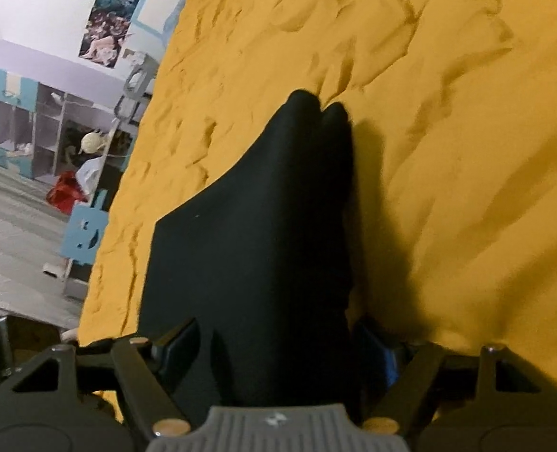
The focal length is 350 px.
Depth reading at the point at (x=103, y=142)?
1) 4.13 m
2) 2.00 m
2)
How far off is the point at (x=426, y=277) from the point at (x=89, y=228)?
1) 1.11 m
2) 2.18 m
2)
Which of the point at (x=387, y=18) and the point at (x=149, y=60) is at the front, depth-wise?
1) the point at (x=387, y=18)
2) the point at (x=149, y=60)
1)
How far from the camera would you say the point at (x=89, y=228) is?
1) 1.94 m
2) 1.36 m
3) 0.96 m
4) 2.77 m
1)
does the point at (x=426, y=277) exceed 0.07 m in distance from the camera
1) No
2) Yes
2)
How much farther from the camera is the point at (x=43, y=245) than the point at (x=210, y=73)?
1) 0.86 m
2) 6.67 m
3) 3.37 m
4) 1.70 m
4)
For the log: distance between the point at (x=210, y=73) and the point at (x=43, y=245)?
1) 1.47 m
2) 0.87 m
3) 2.49 m
4) 0.51 m
3)
Tell me how far it is between the point at (x=149, y=60) and the point at (x=387, y=18).
1) 4.57 m
2) 2.10 m
2)
